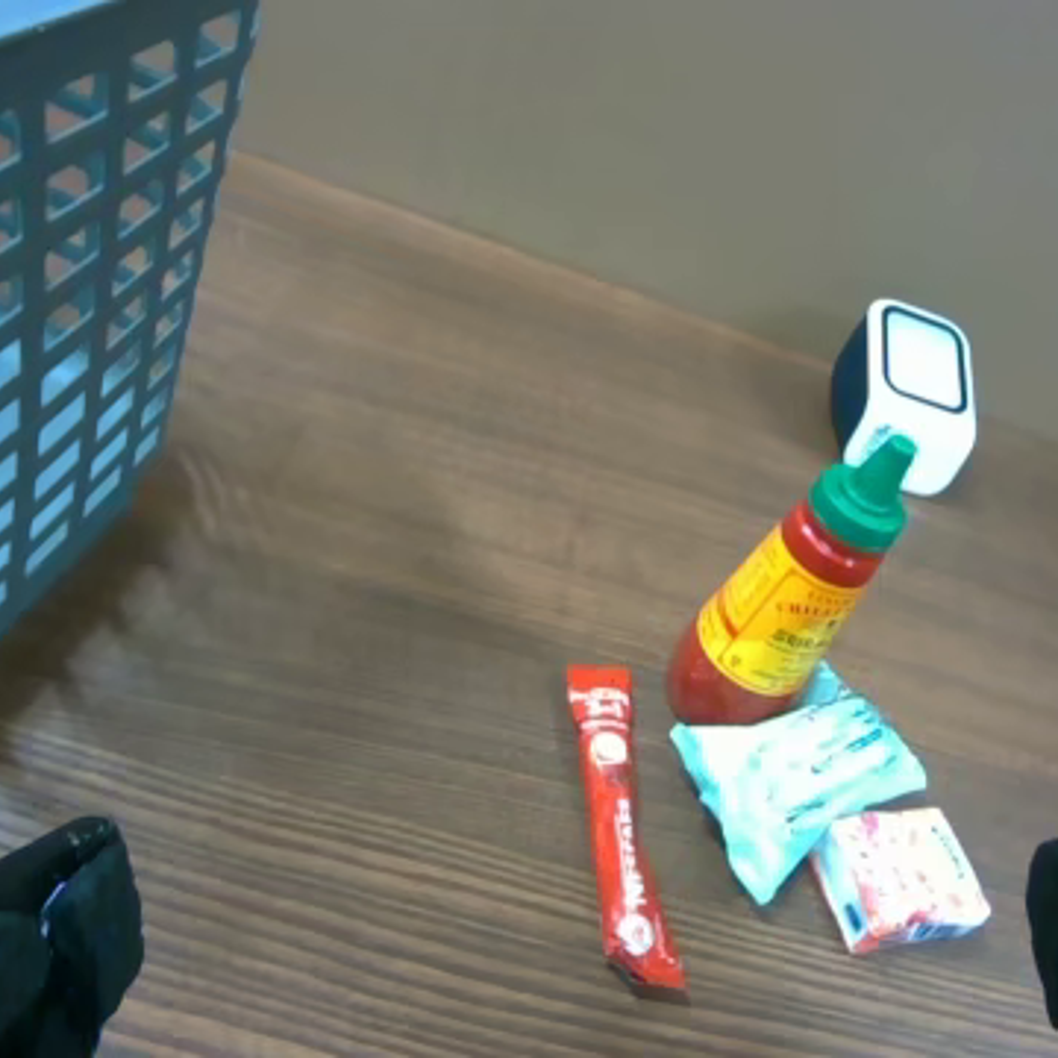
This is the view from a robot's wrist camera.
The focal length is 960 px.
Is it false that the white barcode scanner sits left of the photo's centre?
Yes.

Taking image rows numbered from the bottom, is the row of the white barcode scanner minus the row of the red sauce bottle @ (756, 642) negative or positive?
Positive.

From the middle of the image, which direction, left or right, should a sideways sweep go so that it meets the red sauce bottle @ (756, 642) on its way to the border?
Right.

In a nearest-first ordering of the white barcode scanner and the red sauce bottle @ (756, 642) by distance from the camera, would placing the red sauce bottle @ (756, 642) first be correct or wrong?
Correct.

